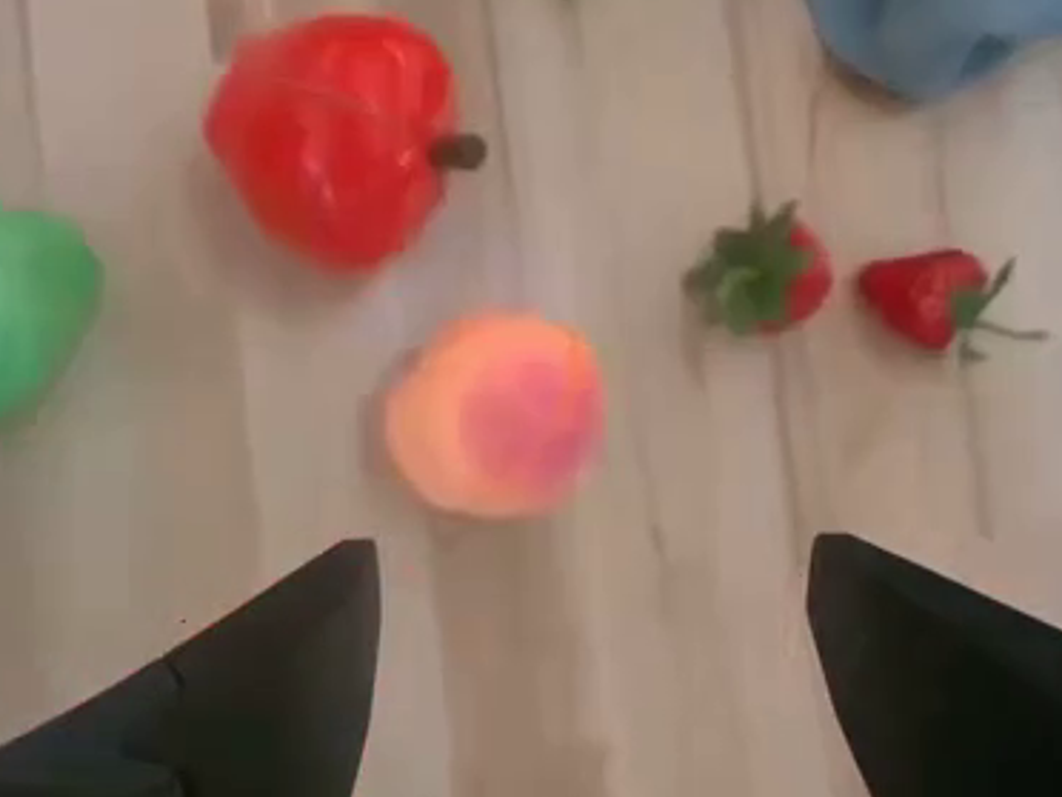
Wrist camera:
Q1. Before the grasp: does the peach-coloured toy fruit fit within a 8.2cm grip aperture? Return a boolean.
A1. True

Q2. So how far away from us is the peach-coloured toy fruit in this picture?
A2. 22cm.

